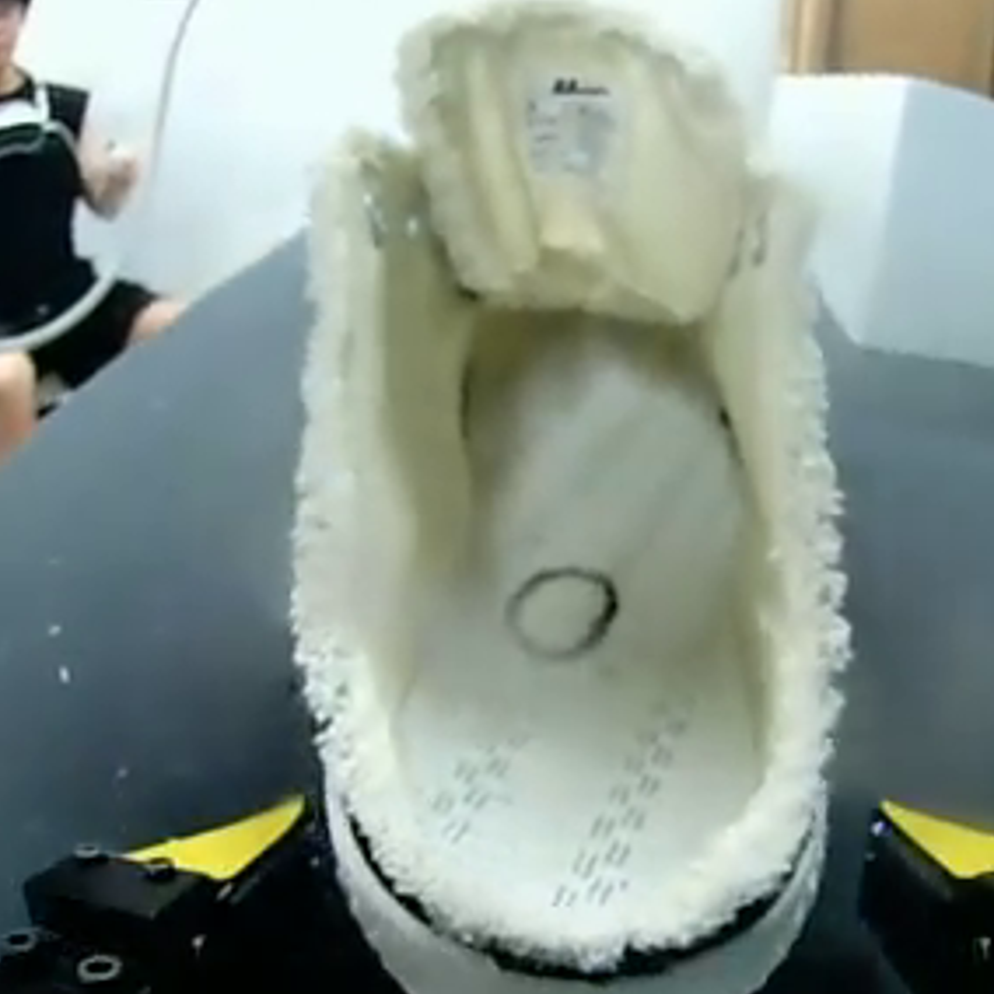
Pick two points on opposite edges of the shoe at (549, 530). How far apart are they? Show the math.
Actual size ≈ 7.3 cm
Opposite edges: (299, 530), (834, 530)
Apparent size = 834 - 299 = 535 px
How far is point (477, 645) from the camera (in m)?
0.140
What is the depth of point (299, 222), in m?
1.426
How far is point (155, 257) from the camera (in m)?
1.457
